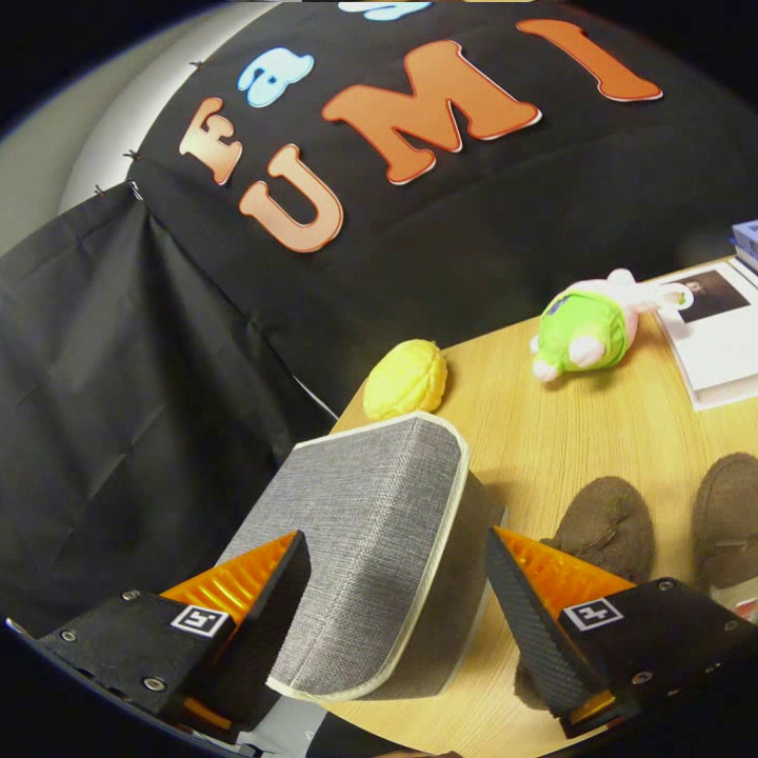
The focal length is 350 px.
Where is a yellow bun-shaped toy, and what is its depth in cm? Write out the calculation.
Pixel: (404, 380)
Endpoints: (362, 386), (448, 371)
Apparent size = sqrt((448 - 362)^2 + (386 - 371)^2) = 87 px
Real size: about 15.3 cm
Depth = focal length * real size / apparent size = 350 * 15.3 / 87 = 61.6 cm
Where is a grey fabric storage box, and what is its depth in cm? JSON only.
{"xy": [366, 525], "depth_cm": 20.6}
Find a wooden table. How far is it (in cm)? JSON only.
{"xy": [555, 420], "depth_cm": 40.3}
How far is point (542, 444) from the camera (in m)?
0.387
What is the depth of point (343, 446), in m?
0.302
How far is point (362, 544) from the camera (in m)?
0.195
